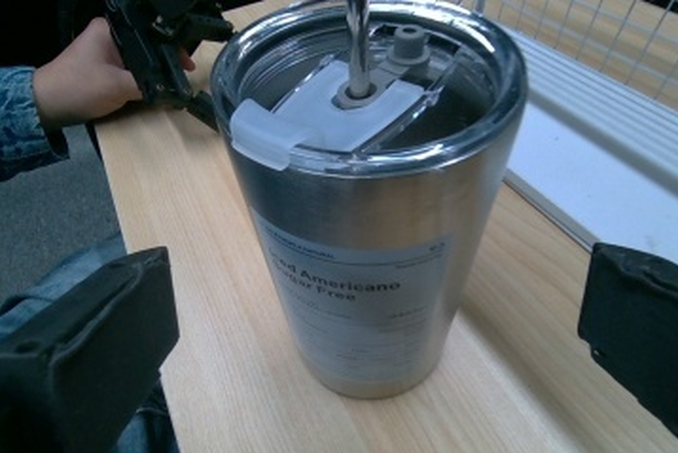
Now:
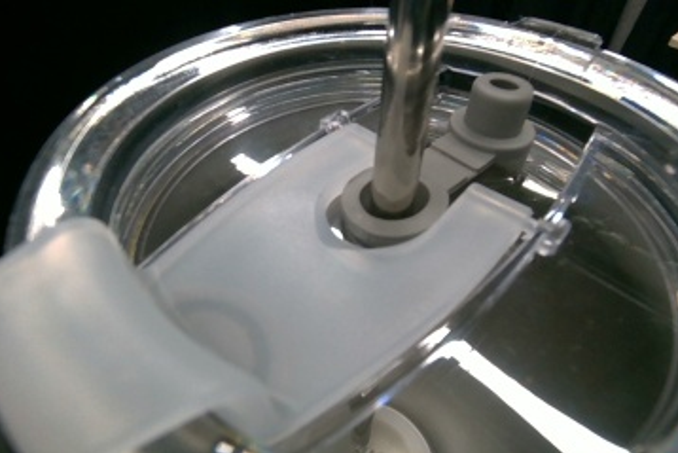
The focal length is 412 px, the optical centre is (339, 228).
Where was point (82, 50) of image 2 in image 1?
out of view
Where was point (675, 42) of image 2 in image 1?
out of view
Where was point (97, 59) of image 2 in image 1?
out of view
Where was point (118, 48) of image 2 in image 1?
out of view
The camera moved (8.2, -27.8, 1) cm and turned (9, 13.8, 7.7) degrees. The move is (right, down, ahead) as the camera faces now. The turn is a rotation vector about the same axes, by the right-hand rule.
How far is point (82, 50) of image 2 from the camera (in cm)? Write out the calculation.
Match in image 1: out of view, so can't triangulate
Estimated depth: about 105.3 cm
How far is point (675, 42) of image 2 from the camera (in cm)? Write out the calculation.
Match in image 1: out of view, so can't triangulate
Estimated depth: about 116.8 cm
